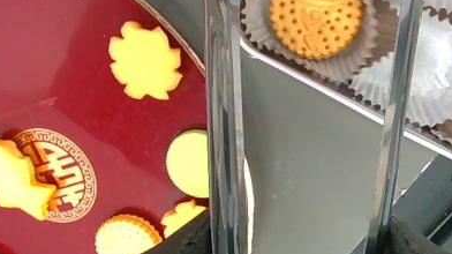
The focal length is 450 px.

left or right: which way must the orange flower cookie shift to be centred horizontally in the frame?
Right.
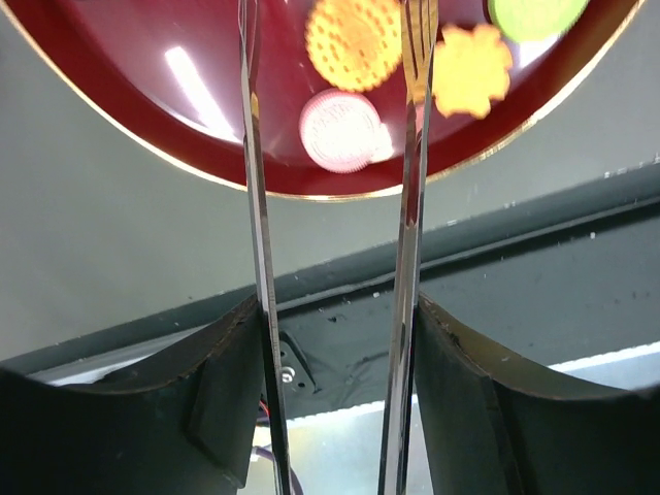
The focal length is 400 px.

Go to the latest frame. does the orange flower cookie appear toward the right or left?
Right.
